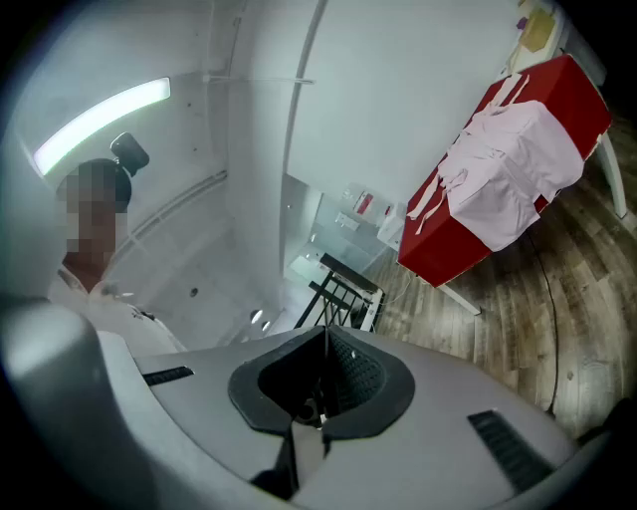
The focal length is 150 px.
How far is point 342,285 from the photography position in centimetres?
251.7

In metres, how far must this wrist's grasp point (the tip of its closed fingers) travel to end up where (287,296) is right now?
5.858

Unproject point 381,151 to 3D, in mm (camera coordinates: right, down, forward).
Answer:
(473, -842, 1076)

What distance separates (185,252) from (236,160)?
2.050m

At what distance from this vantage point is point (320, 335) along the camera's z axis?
9.8cm

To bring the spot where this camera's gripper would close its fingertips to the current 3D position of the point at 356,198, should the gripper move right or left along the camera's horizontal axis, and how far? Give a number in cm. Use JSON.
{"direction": "right", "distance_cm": 28.0}

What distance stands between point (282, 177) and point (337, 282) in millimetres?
1812

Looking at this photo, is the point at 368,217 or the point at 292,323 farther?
the point at 292,323

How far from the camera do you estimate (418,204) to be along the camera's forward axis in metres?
0.889

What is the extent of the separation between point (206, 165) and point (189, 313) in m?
3.512

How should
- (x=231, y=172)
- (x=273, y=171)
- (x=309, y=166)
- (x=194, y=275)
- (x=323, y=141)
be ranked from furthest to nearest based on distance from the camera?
1. (x=194, y=275)
2. (x=231, y=172)
3. (x=273, y=171)
4. (x=309, y=166)
5. (x=323, y=141)

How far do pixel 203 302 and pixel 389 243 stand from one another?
14.888 feet

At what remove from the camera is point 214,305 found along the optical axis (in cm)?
370.5

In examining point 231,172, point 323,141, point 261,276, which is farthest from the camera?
point 261,276

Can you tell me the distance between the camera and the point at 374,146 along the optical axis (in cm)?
107.5

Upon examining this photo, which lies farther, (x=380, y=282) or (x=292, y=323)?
(x=292, y=323)

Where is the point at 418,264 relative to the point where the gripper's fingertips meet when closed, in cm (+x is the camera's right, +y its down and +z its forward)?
(49.8, 0.8, 60.9)

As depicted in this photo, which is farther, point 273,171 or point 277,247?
point 277,247

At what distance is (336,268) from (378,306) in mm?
955

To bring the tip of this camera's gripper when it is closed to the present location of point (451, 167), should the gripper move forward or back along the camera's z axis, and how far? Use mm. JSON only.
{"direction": "forward", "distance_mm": 504}

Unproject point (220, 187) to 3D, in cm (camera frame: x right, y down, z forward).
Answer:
(-196.3, -122.6, 237.4)

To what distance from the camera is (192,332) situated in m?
3.194

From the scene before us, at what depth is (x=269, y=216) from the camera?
2.426m

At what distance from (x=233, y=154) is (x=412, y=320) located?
322.2cm

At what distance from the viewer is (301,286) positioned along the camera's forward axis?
4.688 meters

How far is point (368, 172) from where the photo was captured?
4.117 ft

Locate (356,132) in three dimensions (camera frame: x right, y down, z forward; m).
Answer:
(0.268, -1.009, 1.058)
